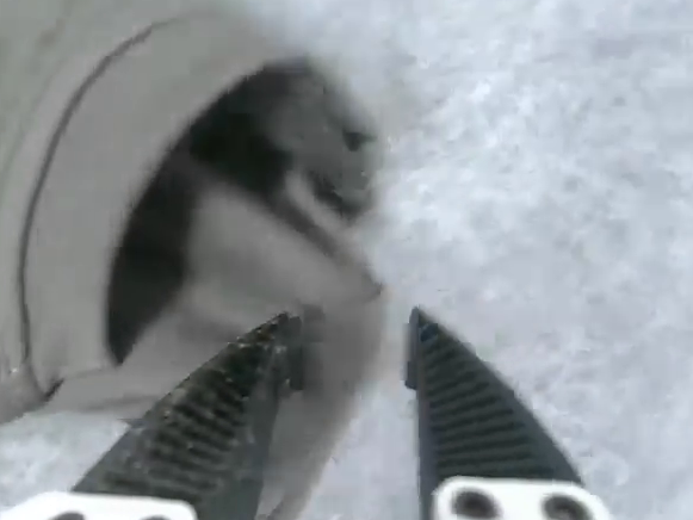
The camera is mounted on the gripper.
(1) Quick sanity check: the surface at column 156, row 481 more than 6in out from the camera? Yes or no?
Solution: No
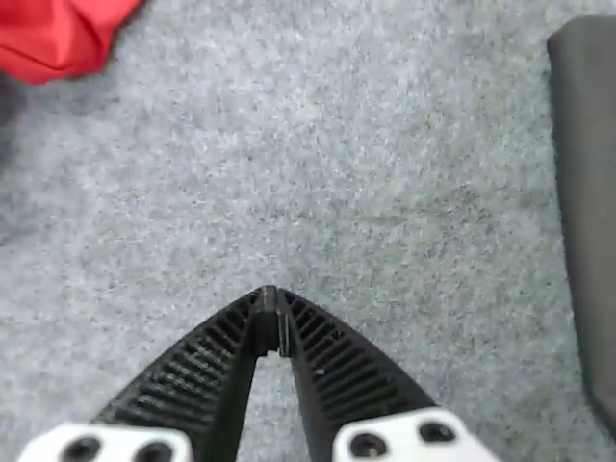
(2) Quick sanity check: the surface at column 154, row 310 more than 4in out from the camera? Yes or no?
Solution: Yes
